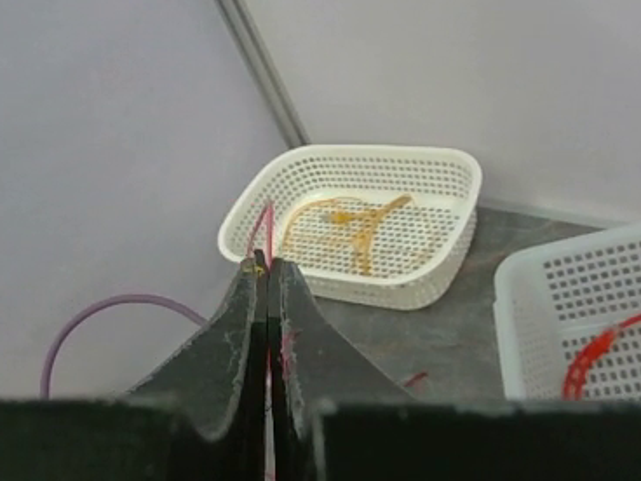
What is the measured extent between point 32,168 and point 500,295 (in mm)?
565

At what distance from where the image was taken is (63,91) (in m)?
0.82

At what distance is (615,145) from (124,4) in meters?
0.63

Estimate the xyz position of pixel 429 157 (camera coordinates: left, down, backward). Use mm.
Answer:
(-150, -116, -948)

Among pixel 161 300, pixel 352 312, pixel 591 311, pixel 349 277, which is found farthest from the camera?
pixel 161 300

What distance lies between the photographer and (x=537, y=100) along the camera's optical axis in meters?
0.80

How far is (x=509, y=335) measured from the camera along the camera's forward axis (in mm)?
673

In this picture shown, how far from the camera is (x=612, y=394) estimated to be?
701 millimetres

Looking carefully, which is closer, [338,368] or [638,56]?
[338,368]

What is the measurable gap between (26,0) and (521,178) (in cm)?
66.2

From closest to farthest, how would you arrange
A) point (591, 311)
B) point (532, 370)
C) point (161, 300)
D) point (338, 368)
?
point (338, 368) → point (532, 370) → point (591, 311) → point (161, 300)

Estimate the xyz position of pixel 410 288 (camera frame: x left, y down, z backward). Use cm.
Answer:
(-10.5, 5.5, -82.0)

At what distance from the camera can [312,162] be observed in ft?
3.50

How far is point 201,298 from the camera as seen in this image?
1.06m

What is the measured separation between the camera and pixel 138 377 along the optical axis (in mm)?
1008

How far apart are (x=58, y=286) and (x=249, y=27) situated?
0.46m

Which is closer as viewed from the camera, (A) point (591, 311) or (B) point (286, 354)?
(B) point (286, 354)

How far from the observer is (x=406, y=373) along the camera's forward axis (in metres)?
0.81

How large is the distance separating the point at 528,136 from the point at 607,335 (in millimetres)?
257

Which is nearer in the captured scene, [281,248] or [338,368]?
[338,368]

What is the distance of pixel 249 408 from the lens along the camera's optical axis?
0.244ft

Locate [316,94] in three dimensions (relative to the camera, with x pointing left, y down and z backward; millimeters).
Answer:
(7, -224, -1035)

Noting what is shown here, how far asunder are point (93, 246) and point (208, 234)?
0.20 m
